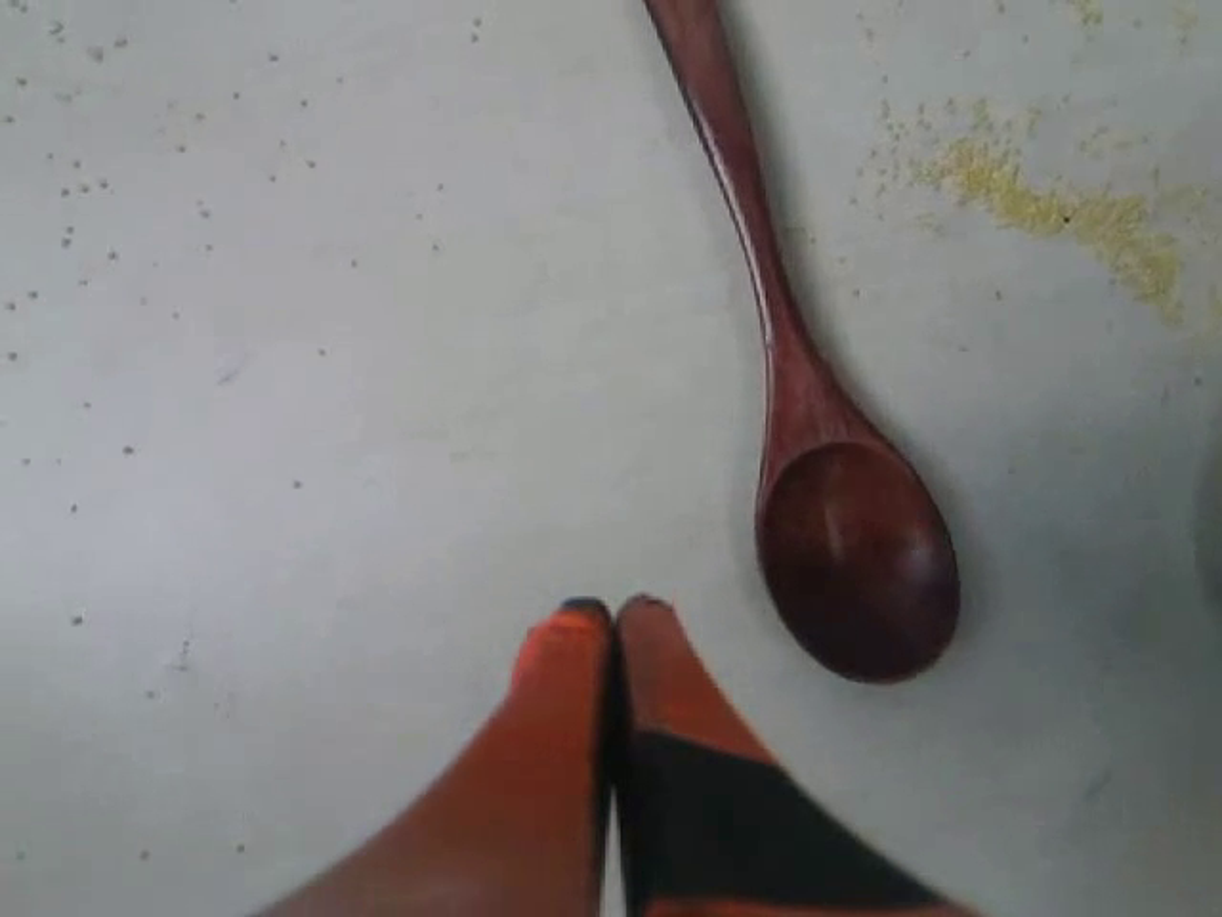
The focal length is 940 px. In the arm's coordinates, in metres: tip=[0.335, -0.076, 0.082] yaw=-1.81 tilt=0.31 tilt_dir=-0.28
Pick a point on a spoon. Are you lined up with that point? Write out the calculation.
Spoon: pixel (854, 549)
Going straight down, the gripper lands at: (609, 536)
Error right in the image ≈ 0.051 m
Error up in the image ≈ 0.000 m
Image right, in the arm's axes = (cos(yaw), sin(yaw)) = (cos(-1.81), sin(-1.81)) = (-0.237, -0.972)
Image up, in the arm's axes = (-sin(yaw), cos(yaw)) = (0.972, -0.237)
Move = error right × image right + error up × image up = 0.051 × (-0.237, -0.972) + 0.000 × (0.972, -0.237) = (-0.012, -0.050) m
New position = tip + move = (0.335, -0.076) + (-0.012, -0.050) = (0.323, -0.126) m
Length of the move = √((-0.012)² + (-0.050)²) = 0.051 m
Lined up (within 0.02 m)? 0.051 ≥ 0.02, so no
